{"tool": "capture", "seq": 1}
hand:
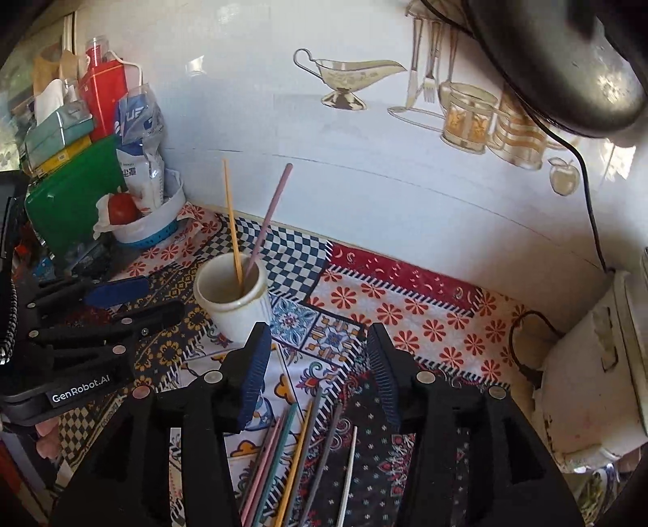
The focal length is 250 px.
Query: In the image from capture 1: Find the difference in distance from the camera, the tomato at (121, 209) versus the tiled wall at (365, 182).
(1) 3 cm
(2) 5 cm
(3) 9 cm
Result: 2
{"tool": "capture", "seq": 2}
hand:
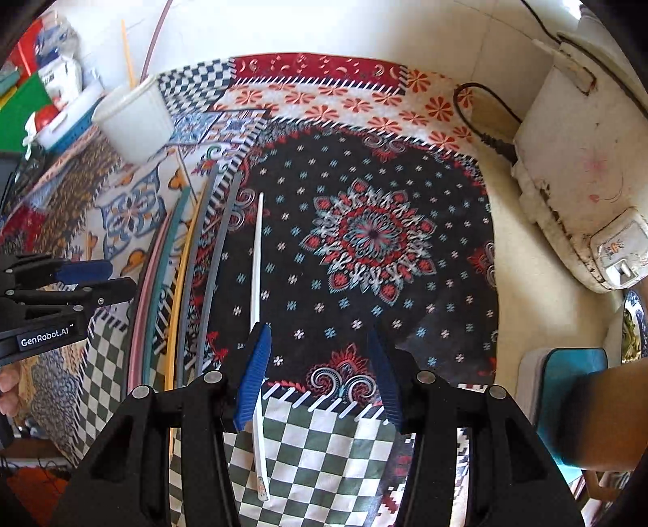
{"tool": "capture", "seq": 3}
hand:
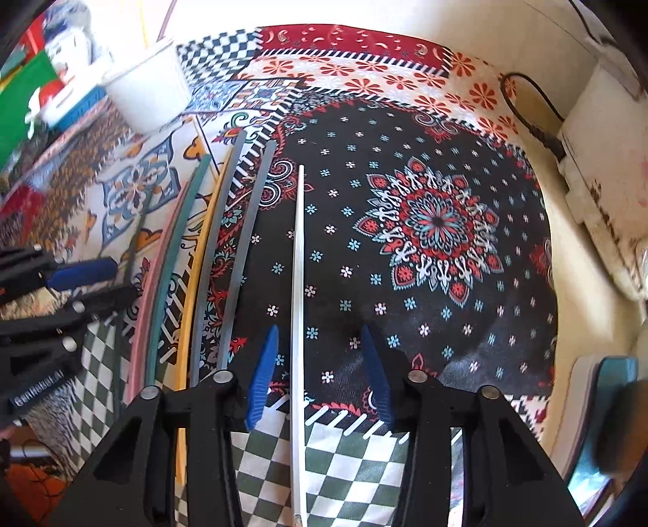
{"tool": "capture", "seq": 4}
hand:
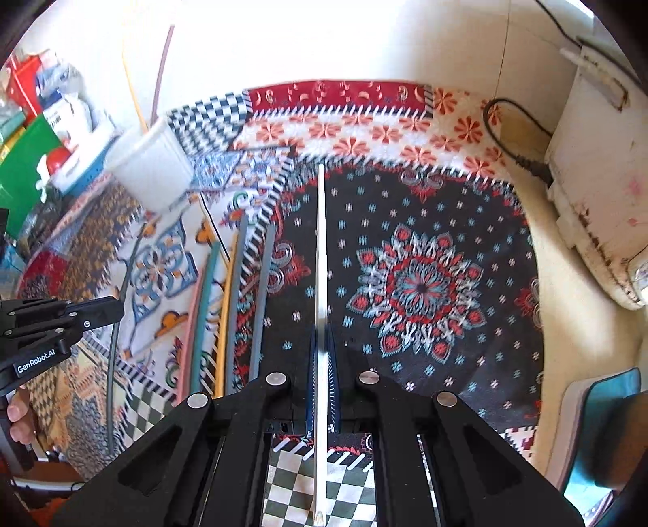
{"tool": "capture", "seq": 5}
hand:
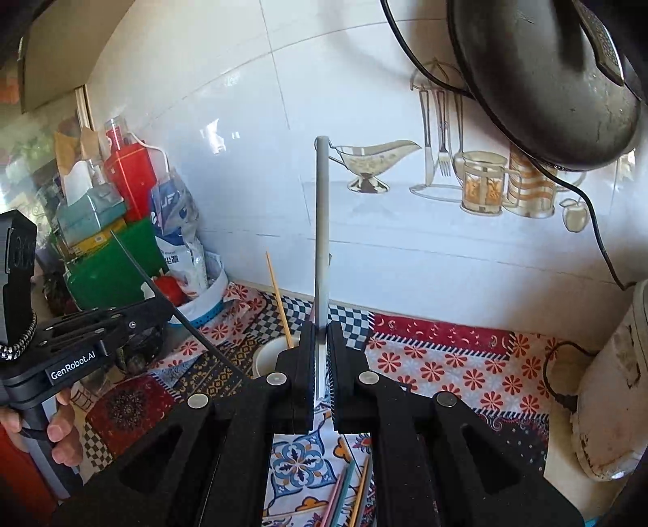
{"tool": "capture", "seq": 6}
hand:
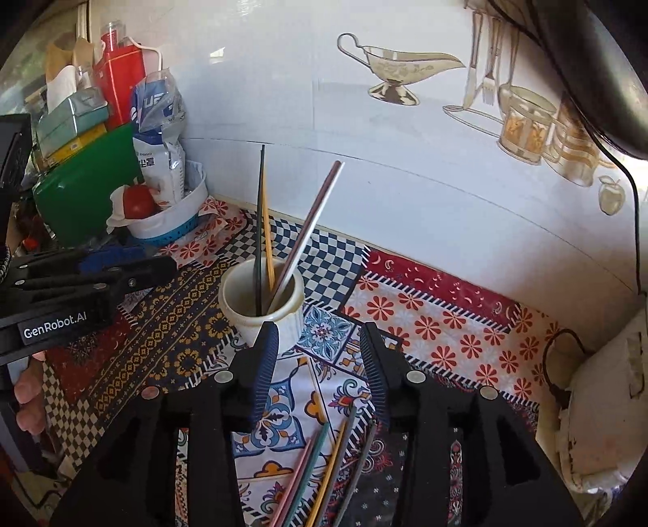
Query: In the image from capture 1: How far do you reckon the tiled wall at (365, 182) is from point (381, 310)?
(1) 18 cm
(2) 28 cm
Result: 1
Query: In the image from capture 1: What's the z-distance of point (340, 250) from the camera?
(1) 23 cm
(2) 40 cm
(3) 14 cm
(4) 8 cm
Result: 2
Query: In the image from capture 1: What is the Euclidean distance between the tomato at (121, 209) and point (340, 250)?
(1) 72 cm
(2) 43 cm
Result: 2
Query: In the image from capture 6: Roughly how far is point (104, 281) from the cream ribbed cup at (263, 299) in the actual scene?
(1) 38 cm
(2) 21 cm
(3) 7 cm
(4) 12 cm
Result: 2
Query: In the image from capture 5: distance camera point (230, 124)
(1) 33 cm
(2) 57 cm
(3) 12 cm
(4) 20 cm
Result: 1
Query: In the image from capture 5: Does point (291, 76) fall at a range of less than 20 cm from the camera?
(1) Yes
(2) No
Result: 2
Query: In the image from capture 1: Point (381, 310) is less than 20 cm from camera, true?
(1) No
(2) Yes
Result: 1
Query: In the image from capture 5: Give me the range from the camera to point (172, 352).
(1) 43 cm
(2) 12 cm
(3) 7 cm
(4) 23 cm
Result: 1
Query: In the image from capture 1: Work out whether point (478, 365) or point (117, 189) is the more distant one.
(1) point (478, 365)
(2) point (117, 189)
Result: 2
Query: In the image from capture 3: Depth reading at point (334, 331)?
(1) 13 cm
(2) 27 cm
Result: 1
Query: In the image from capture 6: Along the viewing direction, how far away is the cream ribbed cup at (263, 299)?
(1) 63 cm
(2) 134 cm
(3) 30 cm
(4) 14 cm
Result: 3
